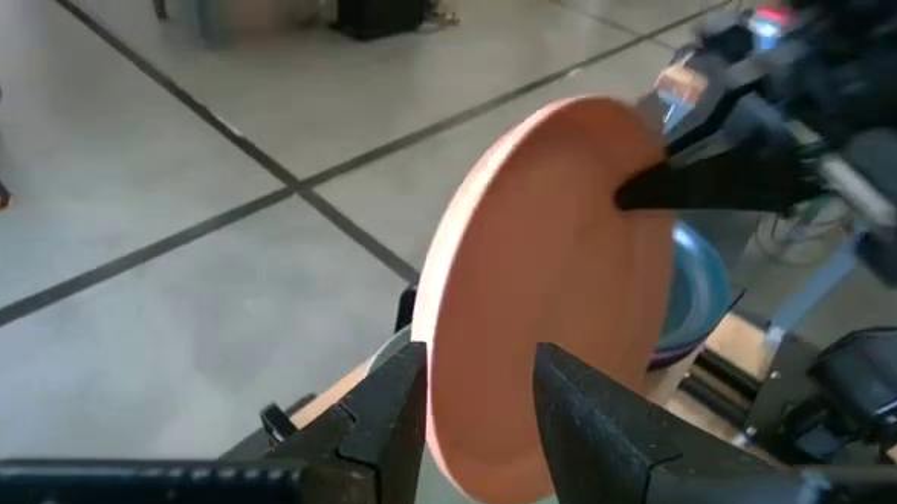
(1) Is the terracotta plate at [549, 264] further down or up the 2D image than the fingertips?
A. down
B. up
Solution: B
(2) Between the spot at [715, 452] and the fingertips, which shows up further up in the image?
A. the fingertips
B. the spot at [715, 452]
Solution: A
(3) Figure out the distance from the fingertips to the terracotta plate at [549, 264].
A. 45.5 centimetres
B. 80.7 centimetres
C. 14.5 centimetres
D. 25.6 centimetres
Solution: C
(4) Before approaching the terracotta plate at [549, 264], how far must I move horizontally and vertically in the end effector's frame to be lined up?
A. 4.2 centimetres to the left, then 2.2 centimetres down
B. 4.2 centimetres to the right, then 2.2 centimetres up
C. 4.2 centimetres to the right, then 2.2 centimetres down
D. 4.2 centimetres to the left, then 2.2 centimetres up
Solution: C
